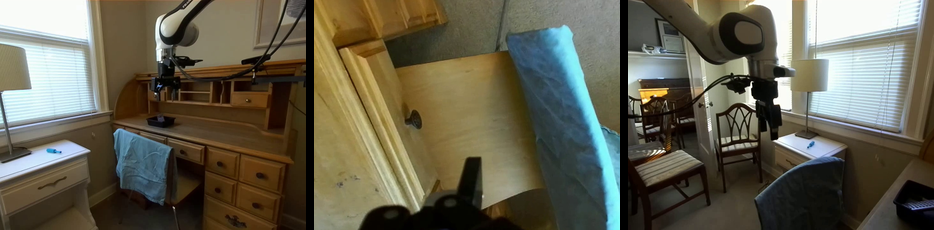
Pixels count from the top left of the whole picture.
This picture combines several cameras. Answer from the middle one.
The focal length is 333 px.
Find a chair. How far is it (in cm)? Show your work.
Position in the image: (471, 113)
Opposite edges: (452, 59), (495, 203)
Size in the image = sqrt((495 - 452)^2 + (203 - 59)^2) = 150 px
Real size ≈ 37.6 cm
Distance = focal length * real size / size in the image = 333 * 37.6 / 150 = 83.5 cm
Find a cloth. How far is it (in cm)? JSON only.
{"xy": [564, 109], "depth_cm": 41.3}
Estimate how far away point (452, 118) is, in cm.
79.0
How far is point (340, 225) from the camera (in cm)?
47.3
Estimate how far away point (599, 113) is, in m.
1.18
